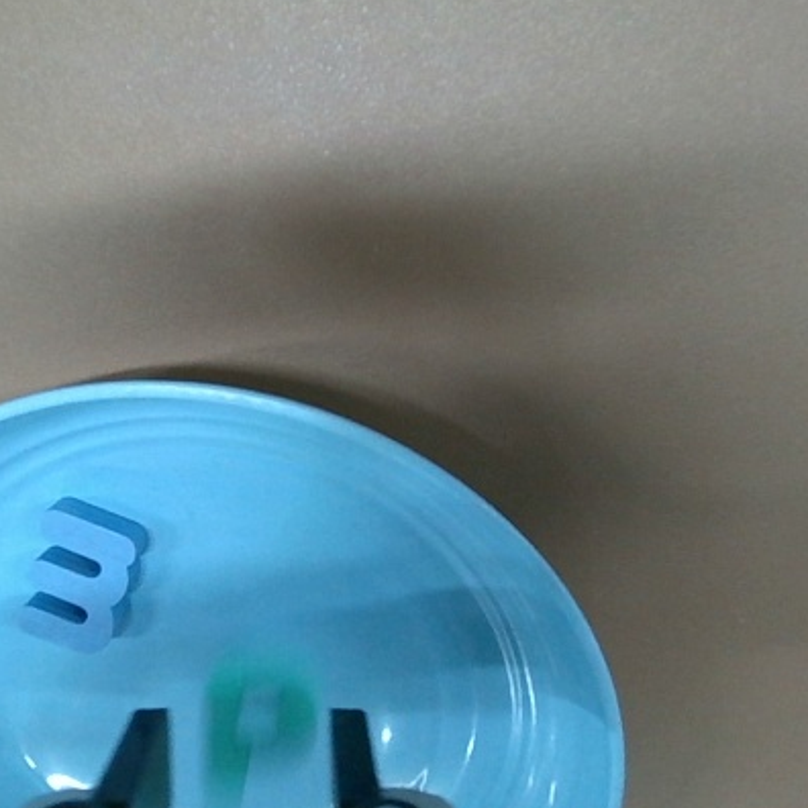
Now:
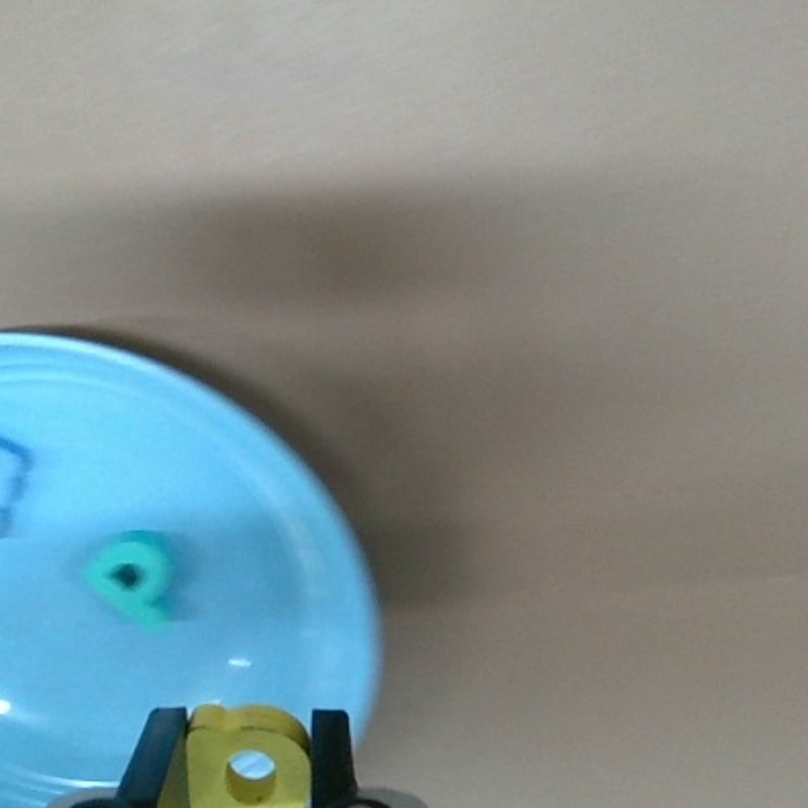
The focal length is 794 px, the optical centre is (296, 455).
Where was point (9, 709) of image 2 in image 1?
out of view
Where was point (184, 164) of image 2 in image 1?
[324, 135]
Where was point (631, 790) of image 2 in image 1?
out of view
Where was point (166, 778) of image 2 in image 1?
on the gripper
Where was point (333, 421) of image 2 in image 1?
[535, 455]
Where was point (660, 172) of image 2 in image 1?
out of view
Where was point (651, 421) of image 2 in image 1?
out of view
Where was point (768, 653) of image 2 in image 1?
out of view
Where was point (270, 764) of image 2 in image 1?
out of view
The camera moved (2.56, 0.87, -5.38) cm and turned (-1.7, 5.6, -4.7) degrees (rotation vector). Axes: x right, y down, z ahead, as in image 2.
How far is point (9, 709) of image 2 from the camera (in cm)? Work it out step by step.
Match in image 1: out of view, so can't triangulate
Depth ~ 27.5 cm
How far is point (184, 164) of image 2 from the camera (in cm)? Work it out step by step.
Match in image 1: (324, 135)
Lens distortion: small
Corrected for the turn = (324, 135) rotated by (1.7, -5.6, 4.7) degrees = (274, 108)
Parallax in x = 274 - 184 = 90 px
Pixels from centre = 274 - 296 = -22 px
Depth = (focal length * move right - pixels from centre * move ahead) / parallax = (794 * 2.56 - (-22) * (-5.38)) / 90 = (2032.64 - 118.36) / 90 = 1914.28 / 90 = 21.3 cm
